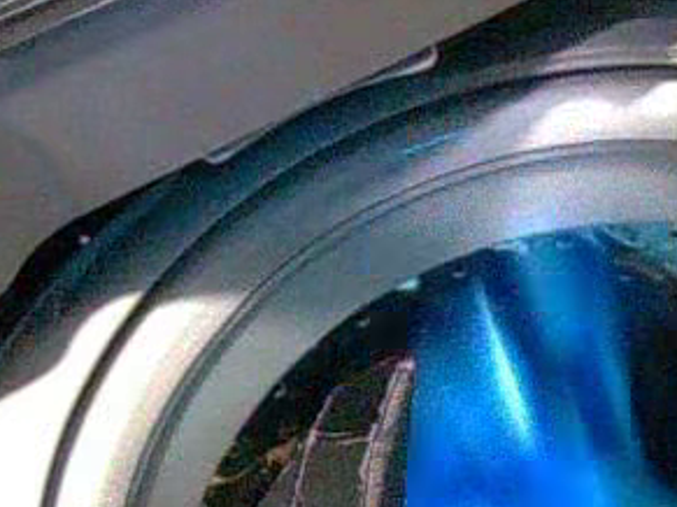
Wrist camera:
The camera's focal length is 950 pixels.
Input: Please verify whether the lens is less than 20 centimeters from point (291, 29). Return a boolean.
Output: false
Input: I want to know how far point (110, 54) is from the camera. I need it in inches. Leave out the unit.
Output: 12.5
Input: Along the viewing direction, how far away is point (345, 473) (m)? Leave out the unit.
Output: 0.086
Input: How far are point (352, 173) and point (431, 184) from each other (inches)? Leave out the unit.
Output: 1.5
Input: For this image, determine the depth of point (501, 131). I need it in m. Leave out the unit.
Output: 0.438
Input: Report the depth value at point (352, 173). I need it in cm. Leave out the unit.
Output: 43.6
